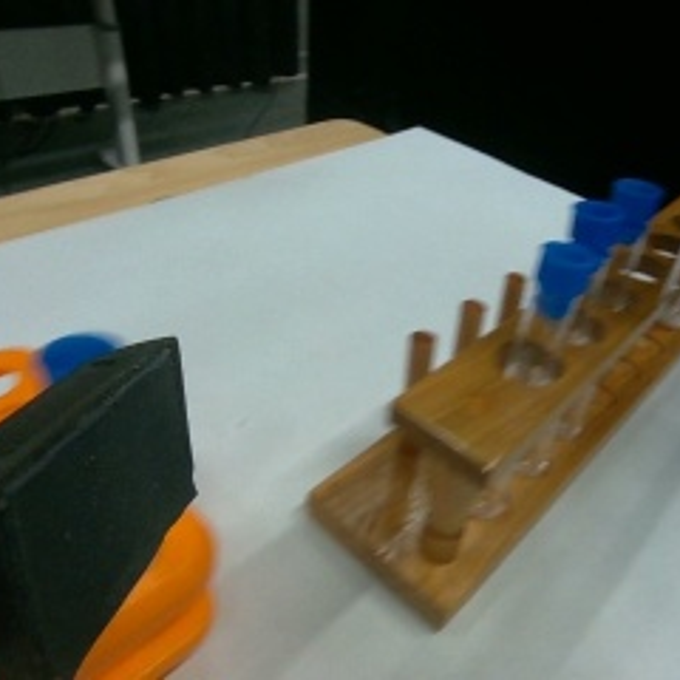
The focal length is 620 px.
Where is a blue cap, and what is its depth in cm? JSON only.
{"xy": [568, 264], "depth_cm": 17.4}
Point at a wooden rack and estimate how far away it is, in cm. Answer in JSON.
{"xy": [471, 417], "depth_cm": 17.2}
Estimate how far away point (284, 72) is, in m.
2.53
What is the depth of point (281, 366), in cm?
30.5
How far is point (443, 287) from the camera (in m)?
0.38
